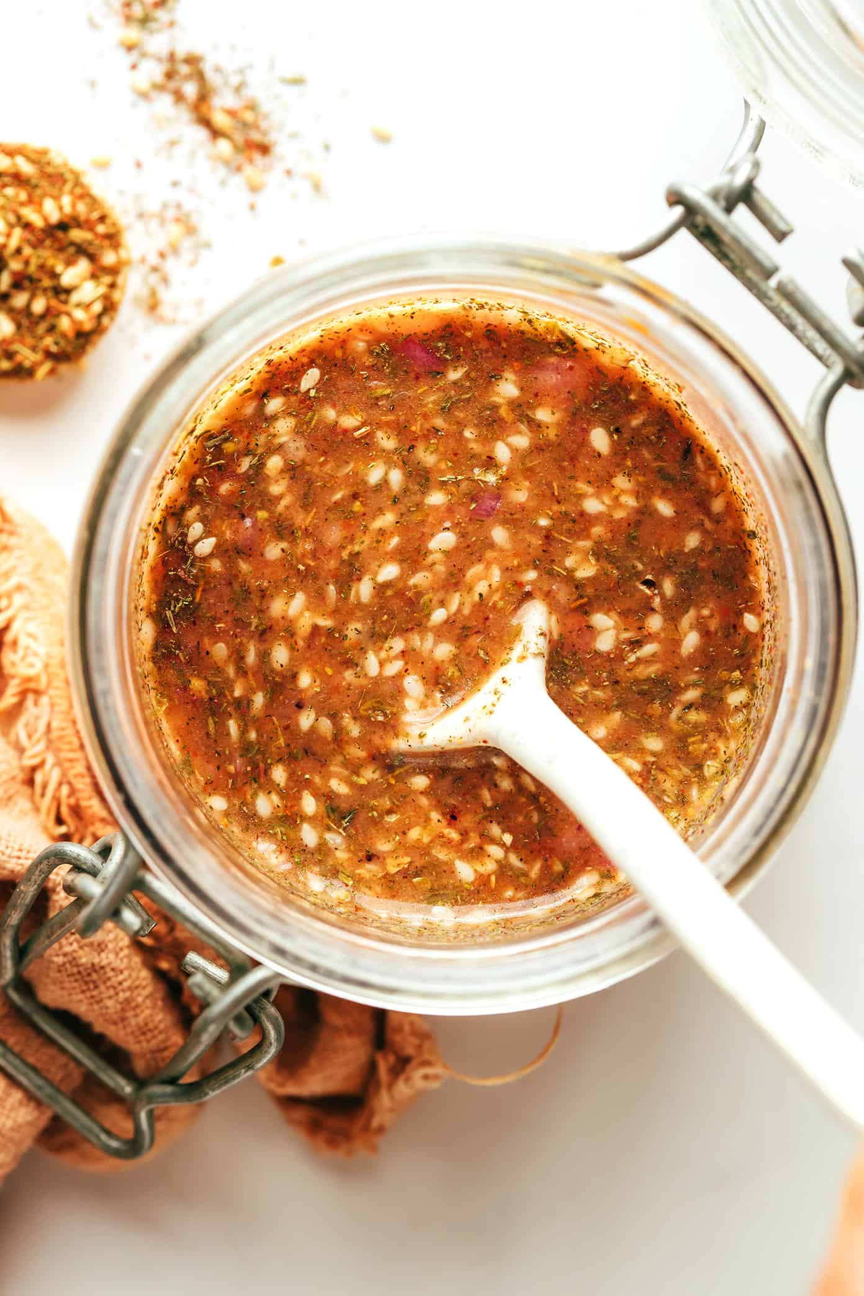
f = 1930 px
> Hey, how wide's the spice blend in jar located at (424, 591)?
The true width of the spice blend in jar located at (424, 591) is 7.4 cm.
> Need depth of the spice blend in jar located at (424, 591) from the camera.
From where the picture was taken, the spice blend in jar located at (424, 591) is about 23.0 cm away.
